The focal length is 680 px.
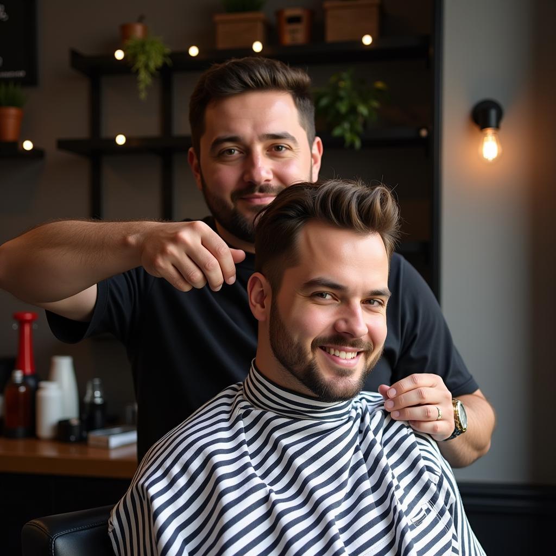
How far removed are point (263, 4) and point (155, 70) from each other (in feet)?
2.03

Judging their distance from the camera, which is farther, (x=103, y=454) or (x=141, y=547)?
(x=103, y=454)

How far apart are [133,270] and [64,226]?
34cm

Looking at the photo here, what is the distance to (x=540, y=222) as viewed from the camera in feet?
9.51

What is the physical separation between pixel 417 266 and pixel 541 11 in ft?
4.04

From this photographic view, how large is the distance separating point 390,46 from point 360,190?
190 cm

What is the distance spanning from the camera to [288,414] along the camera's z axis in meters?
1.43

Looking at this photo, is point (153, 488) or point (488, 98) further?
point (488, 98)

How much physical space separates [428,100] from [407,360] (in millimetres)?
1783

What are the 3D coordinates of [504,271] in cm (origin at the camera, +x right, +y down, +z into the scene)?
(97, -3, 292)

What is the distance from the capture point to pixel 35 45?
3.62 meters

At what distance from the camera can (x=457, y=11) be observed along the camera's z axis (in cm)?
294

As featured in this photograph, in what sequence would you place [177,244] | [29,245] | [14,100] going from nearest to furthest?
[177,244]
[29,245]
[14,100]

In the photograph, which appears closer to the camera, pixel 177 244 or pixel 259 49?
pixel 177 244

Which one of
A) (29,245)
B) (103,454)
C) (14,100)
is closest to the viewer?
(29,245)

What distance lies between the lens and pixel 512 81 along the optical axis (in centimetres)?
292

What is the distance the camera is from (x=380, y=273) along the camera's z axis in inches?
54.2

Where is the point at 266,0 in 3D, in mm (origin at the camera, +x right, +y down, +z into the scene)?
(-56, -1388, 3414)

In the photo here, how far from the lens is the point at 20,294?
1.58 m

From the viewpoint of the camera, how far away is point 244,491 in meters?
1.30

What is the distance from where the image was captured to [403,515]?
1.32 metres

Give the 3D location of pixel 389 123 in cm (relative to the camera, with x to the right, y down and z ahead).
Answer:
(54, -74, 328)

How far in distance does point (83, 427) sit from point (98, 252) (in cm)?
194
